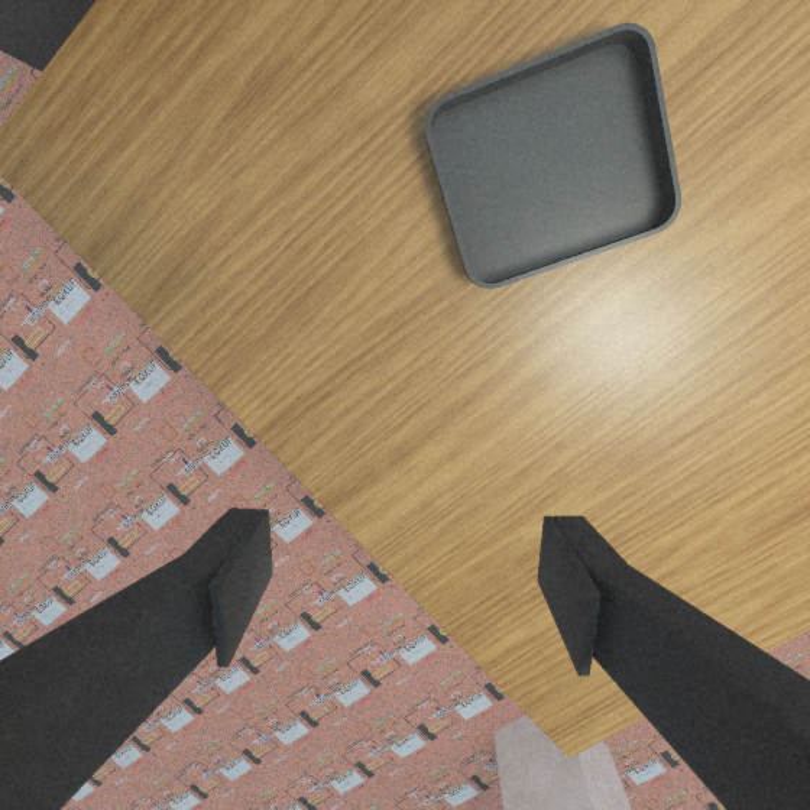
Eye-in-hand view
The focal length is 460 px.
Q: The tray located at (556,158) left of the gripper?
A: no
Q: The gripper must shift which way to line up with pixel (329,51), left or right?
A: left
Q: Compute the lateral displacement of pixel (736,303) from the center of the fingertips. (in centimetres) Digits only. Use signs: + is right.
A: 28.6
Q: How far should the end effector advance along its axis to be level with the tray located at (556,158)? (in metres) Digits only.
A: 0.310
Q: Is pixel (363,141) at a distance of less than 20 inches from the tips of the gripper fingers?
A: yes
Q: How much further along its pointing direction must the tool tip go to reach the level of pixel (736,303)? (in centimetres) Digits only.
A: 30.8
